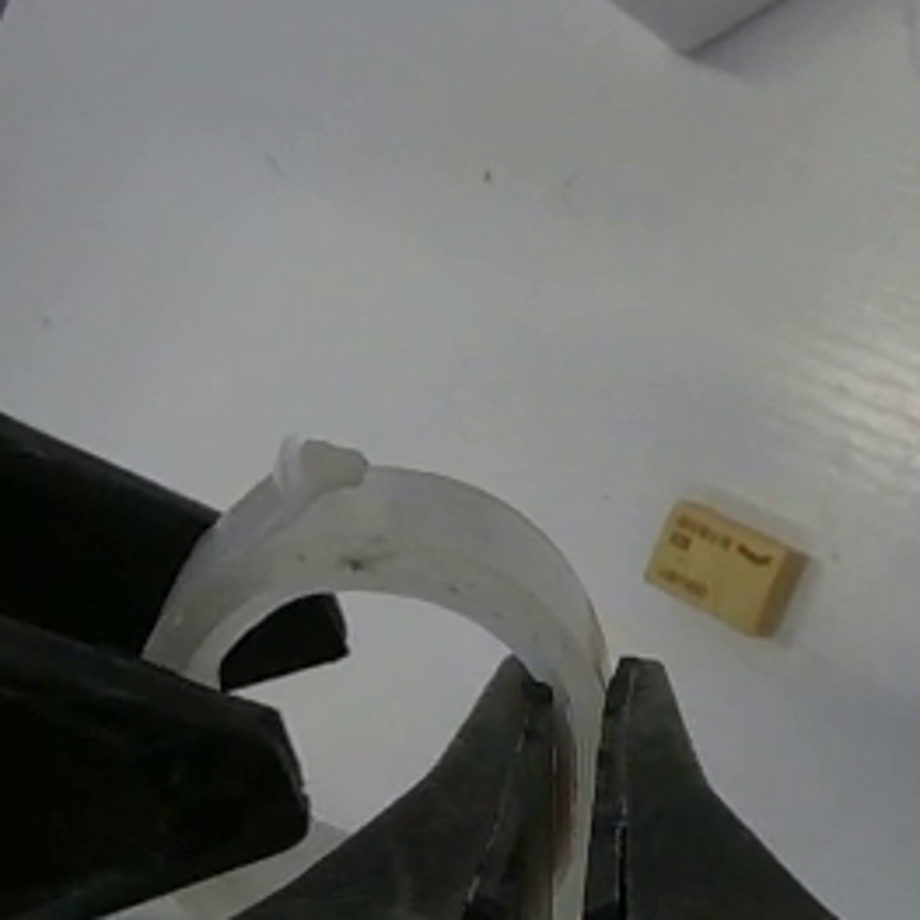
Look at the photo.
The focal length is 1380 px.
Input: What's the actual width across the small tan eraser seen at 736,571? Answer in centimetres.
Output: The width of the small tan eraser seen at 736,571 is 2.2cm.
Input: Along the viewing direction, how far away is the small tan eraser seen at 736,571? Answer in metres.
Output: The small tan eraser seen at 736,571 has a depth from the camera of 0.316m.
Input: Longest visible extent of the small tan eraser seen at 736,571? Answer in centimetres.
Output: The span of the small tan eraser seen at 736,571 along its longest direction is 3.4cm.
